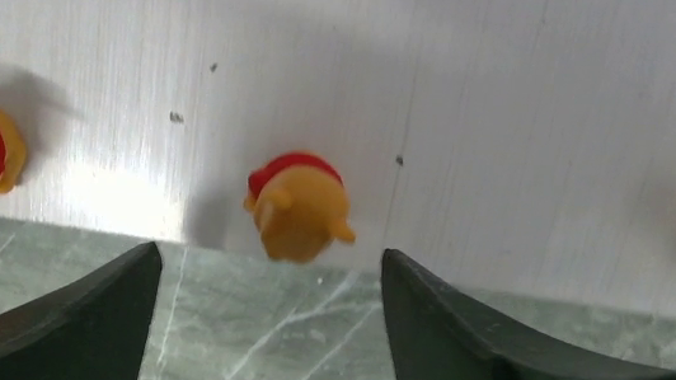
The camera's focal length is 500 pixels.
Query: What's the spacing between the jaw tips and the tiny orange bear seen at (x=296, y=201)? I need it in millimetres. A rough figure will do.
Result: 34 mm
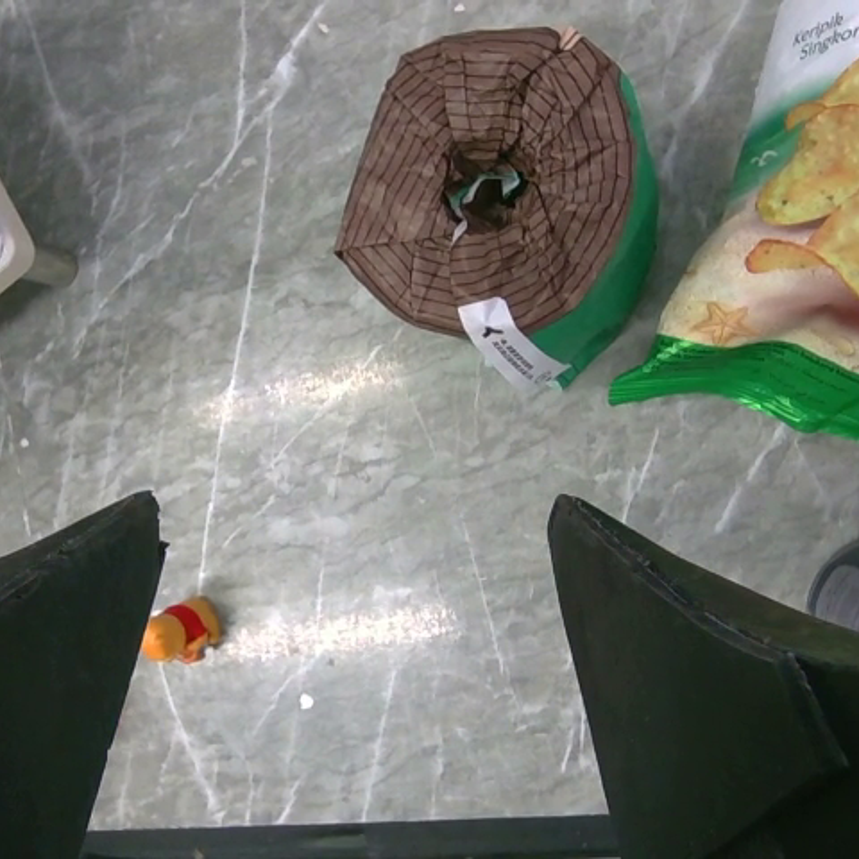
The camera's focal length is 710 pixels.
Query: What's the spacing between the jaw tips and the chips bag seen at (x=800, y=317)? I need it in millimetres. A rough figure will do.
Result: 208 mm
